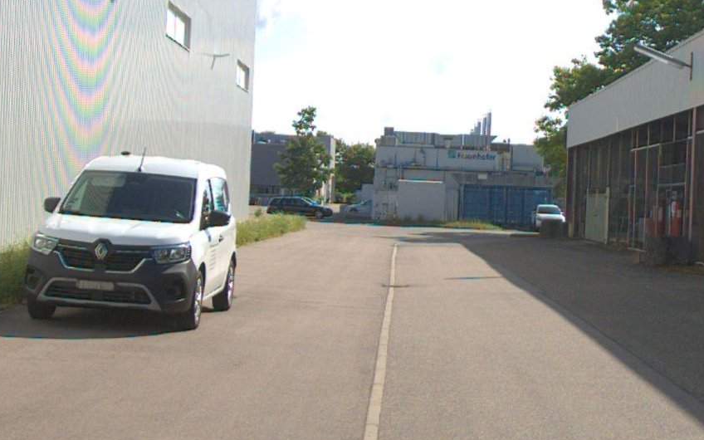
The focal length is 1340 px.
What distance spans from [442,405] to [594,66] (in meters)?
63.3

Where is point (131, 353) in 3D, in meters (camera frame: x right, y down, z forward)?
(-2.01, 1.16, 12.44)

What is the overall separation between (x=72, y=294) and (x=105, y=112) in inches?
702

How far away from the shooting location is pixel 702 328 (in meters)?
16.1

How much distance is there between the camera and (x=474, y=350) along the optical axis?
13761 mm

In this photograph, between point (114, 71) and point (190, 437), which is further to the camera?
point (114, 71)

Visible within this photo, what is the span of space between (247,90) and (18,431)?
51.2 meters

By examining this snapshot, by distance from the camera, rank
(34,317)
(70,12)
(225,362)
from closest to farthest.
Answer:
(225,362) < (34,317) < (70,12)

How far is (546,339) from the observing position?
14.8m

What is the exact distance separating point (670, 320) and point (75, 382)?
925 cm

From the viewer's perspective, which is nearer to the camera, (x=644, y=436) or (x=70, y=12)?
(x=644, y=436)

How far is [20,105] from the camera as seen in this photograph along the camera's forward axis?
24547 mm

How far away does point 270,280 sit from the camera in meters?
24.4

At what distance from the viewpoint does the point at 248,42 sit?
58387mm

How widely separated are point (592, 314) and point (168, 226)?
6406 millimetres

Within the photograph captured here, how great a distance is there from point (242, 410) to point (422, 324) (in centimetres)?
742

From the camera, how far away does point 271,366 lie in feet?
39.5

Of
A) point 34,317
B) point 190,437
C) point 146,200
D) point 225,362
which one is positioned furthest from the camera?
point 146,200

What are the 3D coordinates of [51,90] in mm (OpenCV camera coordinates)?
(-5842, -2408, 26593)

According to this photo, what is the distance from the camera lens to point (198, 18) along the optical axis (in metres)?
44.4

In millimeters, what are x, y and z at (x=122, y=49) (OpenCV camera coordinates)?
(-5550, -3945, 32928)

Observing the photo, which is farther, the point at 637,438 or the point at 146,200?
the point at 146,200

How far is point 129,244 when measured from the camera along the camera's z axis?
13970 mm
